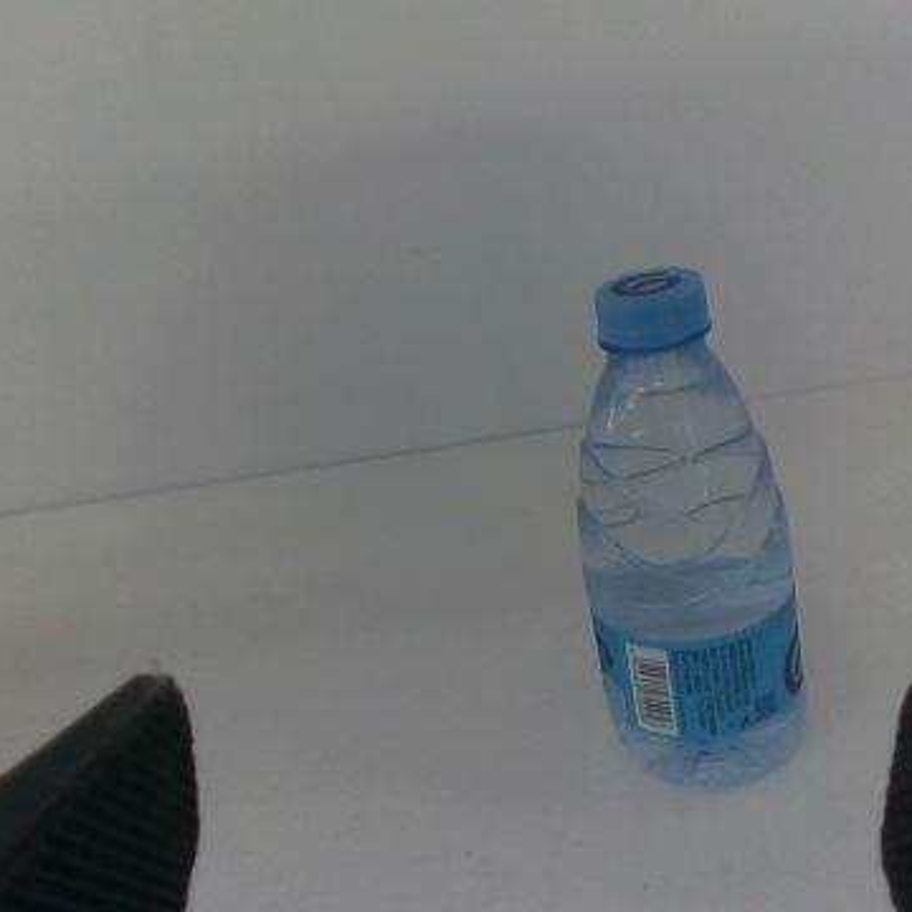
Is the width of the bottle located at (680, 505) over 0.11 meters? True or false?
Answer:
False.
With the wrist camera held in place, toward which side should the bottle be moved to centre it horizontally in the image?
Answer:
left
